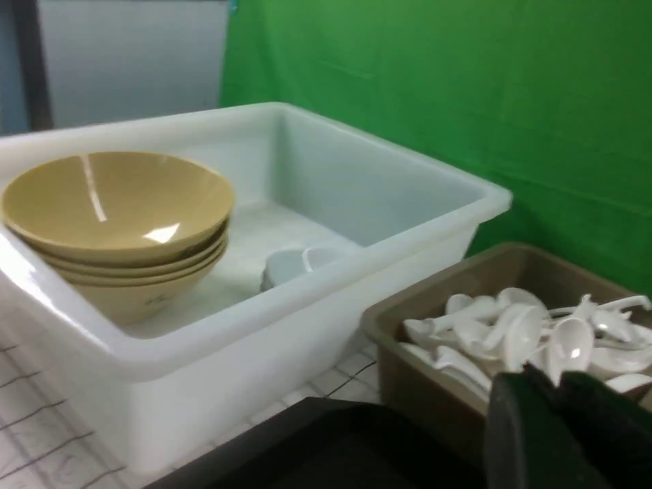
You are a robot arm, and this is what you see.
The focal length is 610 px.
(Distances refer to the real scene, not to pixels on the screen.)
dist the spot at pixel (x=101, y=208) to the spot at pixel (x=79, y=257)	6.4 in.
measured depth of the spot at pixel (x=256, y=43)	39.9 in.
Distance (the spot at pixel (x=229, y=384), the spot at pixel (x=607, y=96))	18.9 in.
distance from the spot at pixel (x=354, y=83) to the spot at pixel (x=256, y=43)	8.9 in.
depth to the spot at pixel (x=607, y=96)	25.4 in.
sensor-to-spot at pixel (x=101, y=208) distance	26.4 in.
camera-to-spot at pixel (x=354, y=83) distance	34.8 in.
